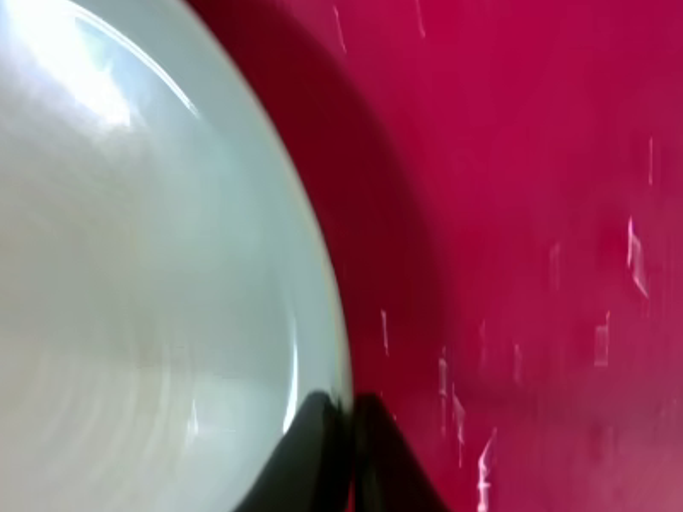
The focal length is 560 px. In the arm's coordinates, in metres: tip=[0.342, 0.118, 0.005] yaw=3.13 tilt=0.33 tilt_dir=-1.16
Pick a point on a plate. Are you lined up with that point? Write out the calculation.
Plate: pixel (5, 250)
Where the gripper would land: (352, 381)
Gap right in the picture: about -0.076 m
Gap up in the picture: about 0.024 m
Picture right, in the arm's axes = (cos(yaw), sin(yaw)) = (cos(3.13), sin(3.13)) = (-1.000, 0.012)
Picture up, in the arm's axes = (-sin(yaw), cos(yaw)) = (-0.012, -1.000)
Move = gap right * picture right + gap up * picture up = -0.076 * (-1.000, 0.012) + 0.024 * (-0.012, -1.000) = (0.076, -0.025) m
Target = tip + move = (0.342, 0.118) + (0.076, -0.025) = (0.418, 0.093) m
Length of the move = sqrt(0.076^2 + (-0.025)^2) = 0.080 m
Lined up (within 0.02 m)? 0.080 >= 0.02, so no
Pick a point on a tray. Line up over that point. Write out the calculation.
Tray: pixel (622, 164)
Where the gripper would land: (352, 381)
Gap right in the picture: about 0.046 m
Gap up in the picture: about 0.044 m
Picture right, in the arm's axes = (cos(yaw), sin(yaw)) = (cos(3.13), sin(3.13)) = (-1.000, 0.012)
Picture up, in the arm's axes = (-sin(yaw), cos(yaw)) = (-0.012, -1.000)
Move = gap right * picture right + gap up * picture up = 0.046 * (-1.000, 0.012) + 0.044 * (-0.012, -1.000) = (-0.047, -0.043) m
Target = tip + move = (0.342, 0.118) + (-0.047, -0.043) = (0.295, 0.075) m
Length of the move = sqrt((-0.047)^2 + (-0.043)^2) = 0.064 m
Lined up before moving (within 0.02 m)? 0.064 >= 0.02, so no
